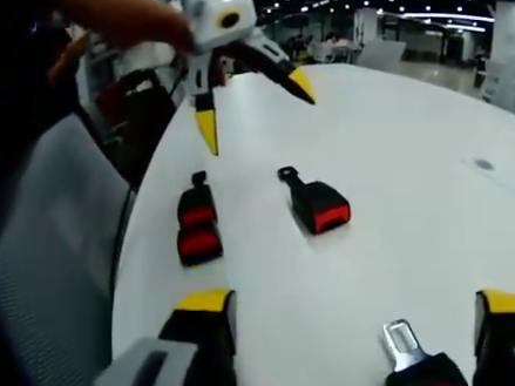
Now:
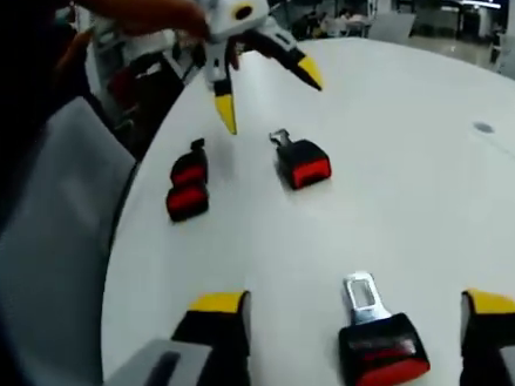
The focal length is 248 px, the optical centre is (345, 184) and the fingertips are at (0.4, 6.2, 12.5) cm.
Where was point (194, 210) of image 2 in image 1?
[208, 255]
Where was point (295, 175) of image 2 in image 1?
[315, 220]
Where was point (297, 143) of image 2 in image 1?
[311, 185]
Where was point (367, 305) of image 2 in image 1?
[408, 349]
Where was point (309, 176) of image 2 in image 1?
[329, 221]
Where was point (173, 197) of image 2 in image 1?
[184, 241]
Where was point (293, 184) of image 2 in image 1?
[314, 229]
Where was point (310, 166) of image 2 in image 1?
[331, 211]
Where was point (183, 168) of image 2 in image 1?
[190, 207]
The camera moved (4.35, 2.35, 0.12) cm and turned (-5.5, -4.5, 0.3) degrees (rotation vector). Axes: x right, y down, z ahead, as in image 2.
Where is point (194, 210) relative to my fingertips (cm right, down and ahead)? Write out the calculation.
In image 1: (208, 255)
Lens distortion: too large to triangulate
Estimated depth ~ 23.8 cm
Right of the camera ~ -16.9 cm
Down from the camera ~ 2.9 cm
Offset = (right, down, depth) - fingertips = (-16.9, 2.9, 23.8) - (0.4, 6.2, 12.5) = (-17.3, -3.3, 11.3) cm
Is that point where the fingertips would close? no
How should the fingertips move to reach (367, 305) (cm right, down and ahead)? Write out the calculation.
In image 1: (408, 349)
Lens distortion: too large to triangulate
Estimated depth ~ 16.1 cm
Right of the camera ~ 1.6 cm
Down from the camera ~ 8.6 cm
Offset = (right, down, depth) - fingertips = (1.6, 8.6, 16.1) - (0.4, 6.2, 12.5) = (1.2, 2.4, 3.6) cm
Is that point where the fingertips would close? no
